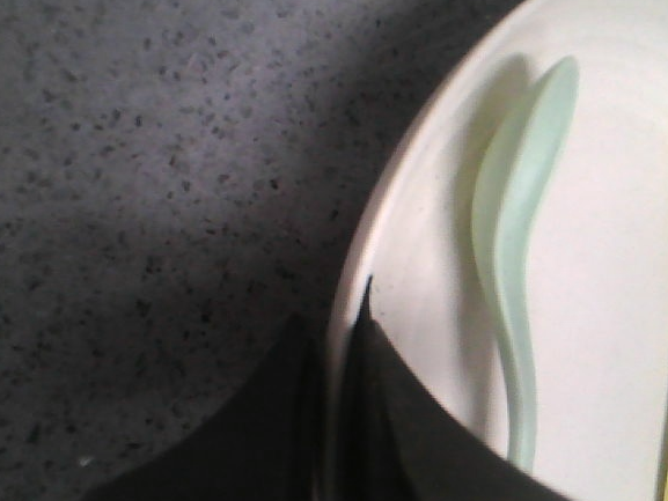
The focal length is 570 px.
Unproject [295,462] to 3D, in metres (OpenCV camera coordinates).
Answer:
(-0.005, 0.029, 0.078)

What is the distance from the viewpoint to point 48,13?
0.430 feet

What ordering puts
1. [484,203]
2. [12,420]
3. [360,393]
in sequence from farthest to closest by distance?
[484,203] → [12,420] → [360,393]

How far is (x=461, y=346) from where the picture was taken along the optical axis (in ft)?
0.551

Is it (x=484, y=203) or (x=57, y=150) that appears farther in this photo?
(x=484, y=203)

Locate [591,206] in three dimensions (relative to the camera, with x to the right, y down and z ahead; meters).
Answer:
(0.085, -0.015, 0.188)

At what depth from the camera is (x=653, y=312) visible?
0.211m

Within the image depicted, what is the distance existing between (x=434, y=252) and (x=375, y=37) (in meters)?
0.069

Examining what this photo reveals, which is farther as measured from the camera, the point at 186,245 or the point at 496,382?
the point at 496,382

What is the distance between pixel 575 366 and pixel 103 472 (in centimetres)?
14.8

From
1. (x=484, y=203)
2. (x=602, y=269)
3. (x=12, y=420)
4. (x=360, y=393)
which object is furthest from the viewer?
(x=602, y=269)

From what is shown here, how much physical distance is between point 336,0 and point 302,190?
0.057 metres

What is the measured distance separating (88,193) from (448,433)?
100mm

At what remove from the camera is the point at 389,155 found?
0.176 m

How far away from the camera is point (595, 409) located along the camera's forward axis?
20.2 centimetres

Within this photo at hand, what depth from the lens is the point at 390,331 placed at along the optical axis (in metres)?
0.152

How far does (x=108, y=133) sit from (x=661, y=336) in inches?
8.02

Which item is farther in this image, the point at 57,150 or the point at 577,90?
the point at 577,90

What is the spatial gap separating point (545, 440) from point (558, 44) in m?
0.126

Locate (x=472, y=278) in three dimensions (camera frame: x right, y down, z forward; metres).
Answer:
(0.041, 0.008, 0.168)

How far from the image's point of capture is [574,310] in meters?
0.191

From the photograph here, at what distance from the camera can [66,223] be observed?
0.133 m

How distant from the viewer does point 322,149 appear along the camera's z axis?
0.539ft
